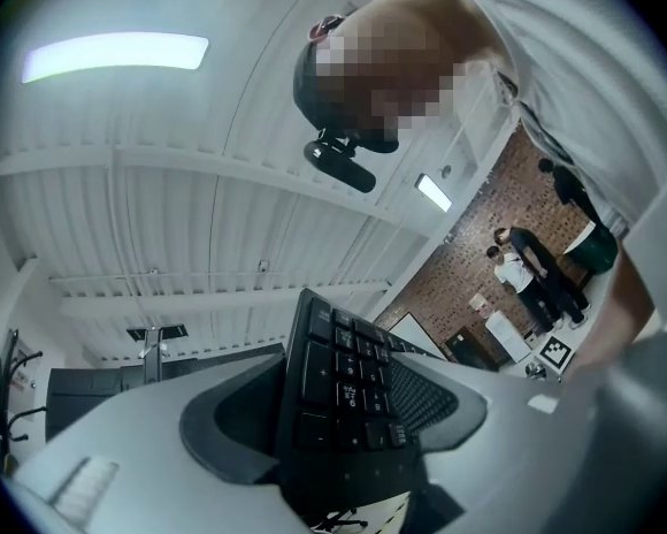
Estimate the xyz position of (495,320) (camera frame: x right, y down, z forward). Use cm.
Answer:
(249.6, 80.9, 199.3)

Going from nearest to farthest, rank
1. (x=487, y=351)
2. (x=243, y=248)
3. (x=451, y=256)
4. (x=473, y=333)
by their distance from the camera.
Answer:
(x=243, y=248)
(x=487, y=351)
(x=473, y=333)
(x=451, y=256)

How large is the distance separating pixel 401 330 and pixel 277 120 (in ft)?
8.427

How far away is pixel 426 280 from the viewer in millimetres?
3261

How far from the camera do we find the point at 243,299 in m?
1.993

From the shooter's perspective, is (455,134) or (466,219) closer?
(455,134)

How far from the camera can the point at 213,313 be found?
202.0 cm

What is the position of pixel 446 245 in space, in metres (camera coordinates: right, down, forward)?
(2.203, -0.434, 2.992)

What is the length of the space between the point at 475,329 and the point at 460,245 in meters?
1.566

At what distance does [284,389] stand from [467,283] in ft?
11.601

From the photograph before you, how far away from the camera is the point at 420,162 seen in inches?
81.99

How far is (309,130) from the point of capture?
1266 millimetres

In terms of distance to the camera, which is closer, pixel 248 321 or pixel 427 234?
pixel 248 321

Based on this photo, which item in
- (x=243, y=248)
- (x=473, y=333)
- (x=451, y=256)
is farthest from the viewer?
(x=451, y=256)

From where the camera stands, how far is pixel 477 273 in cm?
250.6

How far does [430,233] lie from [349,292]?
2.116 metres

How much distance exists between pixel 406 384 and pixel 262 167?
1.565 metres

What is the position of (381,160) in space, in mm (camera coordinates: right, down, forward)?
(547, -1254, 1814)

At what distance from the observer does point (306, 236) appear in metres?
2.036

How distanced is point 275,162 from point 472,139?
2924mm

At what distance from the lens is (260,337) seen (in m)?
2.933

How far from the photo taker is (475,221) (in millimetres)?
2580
